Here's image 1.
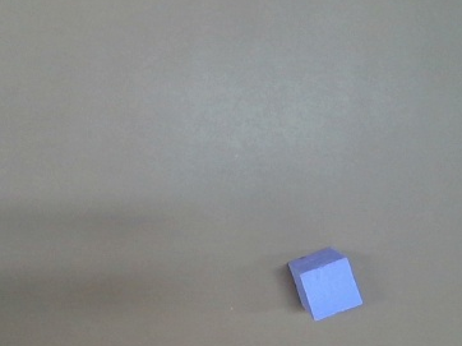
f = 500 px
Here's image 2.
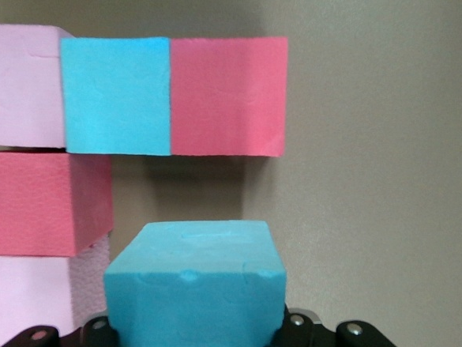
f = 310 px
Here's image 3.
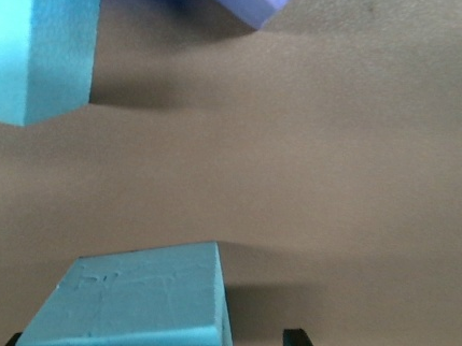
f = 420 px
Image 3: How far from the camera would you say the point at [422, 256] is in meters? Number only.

0.175

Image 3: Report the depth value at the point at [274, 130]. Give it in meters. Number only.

0.159

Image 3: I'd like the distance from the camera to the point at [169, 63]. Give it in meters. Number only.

0.151

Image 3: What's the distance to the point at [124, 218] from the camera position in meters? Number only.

0.166

